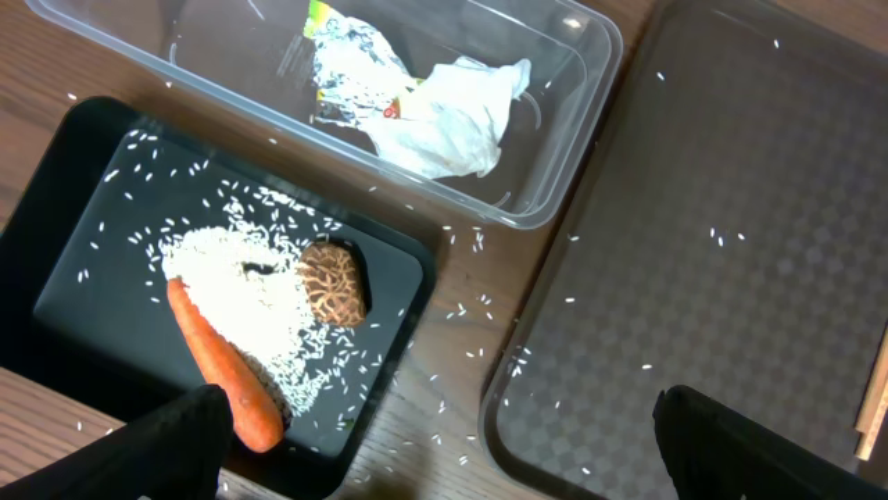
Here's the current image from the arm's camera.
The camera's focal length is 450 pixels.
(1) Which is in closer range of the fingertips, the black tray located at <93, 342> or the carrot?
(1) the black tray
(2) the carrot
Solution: (2) the carrot
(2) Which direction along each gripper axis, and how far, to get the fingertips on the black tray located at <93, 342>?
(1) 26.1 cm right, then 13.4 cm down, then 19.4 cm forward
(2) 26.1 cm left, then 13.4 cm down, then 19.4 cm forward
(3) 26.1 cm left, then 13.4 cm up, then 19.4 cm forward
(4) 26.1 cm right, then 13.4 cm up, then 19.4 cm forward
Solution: (2) 26.1 cm left, then 13.4 cm down, then 19.4 cm forward
